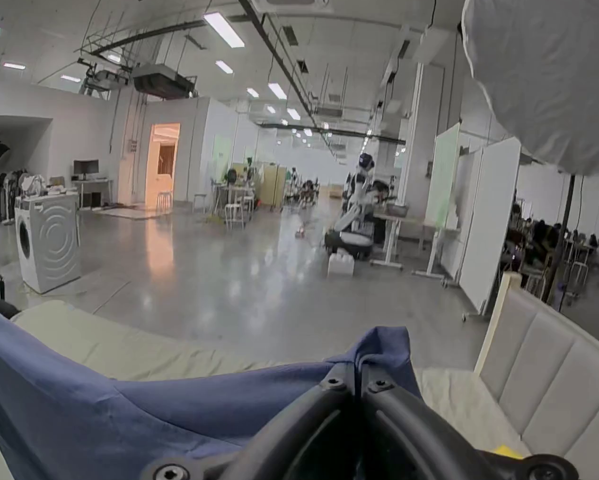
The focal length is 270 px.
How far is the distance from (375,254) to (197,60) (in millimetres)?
6505

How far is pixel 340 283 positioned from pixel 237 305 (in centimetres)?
97.7

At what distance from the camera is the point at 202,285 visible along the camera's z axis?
241.0cm

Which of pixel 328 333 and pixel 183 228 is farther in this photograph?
pixel 183 228

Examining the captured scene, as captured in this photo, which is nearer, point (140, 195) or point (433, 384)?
point (433, 384)

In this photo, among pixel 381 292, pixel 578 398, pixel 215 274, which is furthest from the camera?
pixel 215 274

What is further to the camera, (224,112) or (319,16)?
(224,112)

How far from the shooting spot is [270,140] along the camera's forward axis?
6.216 meters

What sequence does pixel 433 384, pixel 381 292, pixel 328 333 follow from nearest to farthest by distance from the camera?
pixel 433 384 < pixel 328 333 < pixel 381 292

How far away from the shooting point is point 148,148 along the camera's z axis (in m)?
6.209

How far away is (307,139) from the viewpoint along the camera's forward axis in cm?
609.8

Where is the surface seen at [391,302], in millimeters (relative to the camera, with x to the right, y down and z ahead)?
(770, 527, 2132)

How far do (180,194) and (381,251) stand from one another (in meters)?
5.222

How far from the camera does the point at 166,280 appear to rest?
2.465 meters

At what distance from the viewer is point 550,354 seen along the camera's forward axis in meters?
0.433

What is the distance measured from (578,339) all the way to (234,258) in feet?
9.899

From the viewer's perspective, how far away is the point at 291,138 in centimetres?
617.6

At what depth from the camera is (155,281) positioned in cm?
245.0

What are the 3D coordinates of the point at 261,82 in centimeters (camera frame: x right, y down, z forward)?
(-113.4, -398.5, 618.0)

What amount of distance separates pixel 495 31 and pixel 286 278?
241.3 centimetres

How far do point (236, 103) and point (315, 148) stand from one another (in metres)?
2.560

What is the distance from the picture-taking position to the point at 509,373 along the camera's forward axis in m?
0.577

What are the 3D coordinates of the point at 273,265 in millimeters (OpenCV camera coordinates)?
(-278, 268, 2863)
